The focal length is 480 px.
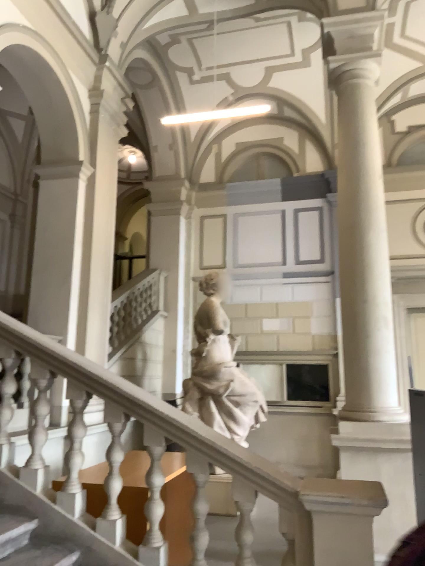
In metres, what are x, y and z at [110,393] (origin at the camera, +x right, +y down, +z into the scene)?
(-0.61, 0.71, 2.89)

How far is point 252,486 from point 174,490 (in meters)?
0.45

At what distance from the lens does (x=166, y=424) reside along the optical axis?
2.79m

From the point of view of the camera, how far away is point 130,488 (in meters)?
2.92

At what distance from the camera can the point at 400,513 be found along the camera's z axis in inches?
113

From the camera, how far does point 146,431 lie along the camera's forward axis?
297 cm

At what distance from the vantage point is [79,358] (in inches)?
118

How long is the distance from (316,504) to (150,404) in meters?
1.06

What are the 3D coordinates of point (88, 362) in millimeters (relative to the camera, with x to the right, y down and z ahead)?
(-770, 537, 2982)

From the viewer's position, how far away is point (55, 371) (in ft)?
9.92

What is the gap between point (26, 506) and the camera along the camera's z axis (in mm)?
2885

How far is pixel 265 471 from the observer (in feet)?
8.61

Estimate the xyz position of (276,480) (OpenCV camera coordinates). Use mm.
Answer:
(349, 1091, 2559)

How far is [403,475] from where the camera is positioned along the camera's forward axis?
117 inches
